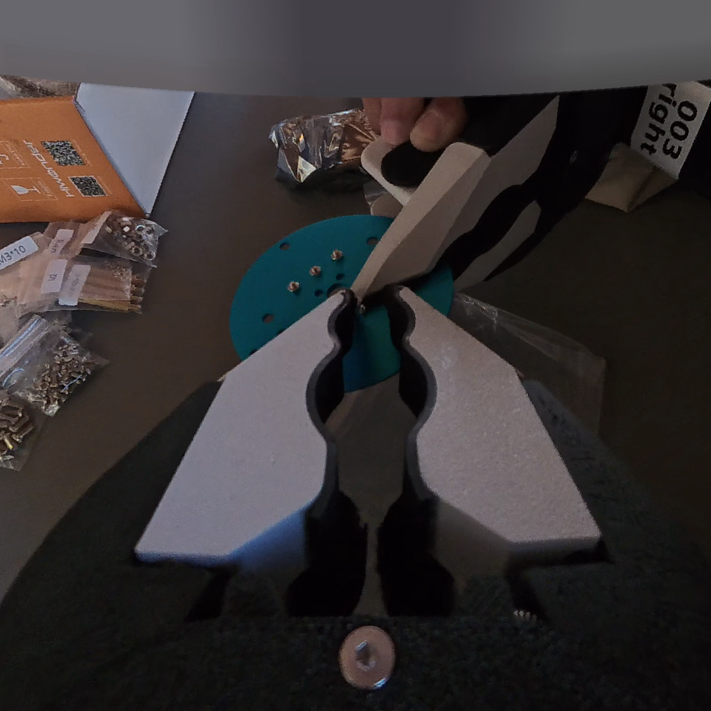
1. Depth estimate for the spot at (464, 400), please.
Roughly 3.5 inches
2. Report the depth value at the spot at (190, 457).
Roughly 3.2 inches
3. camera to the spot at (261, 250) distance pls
Roughly 11.8 inches
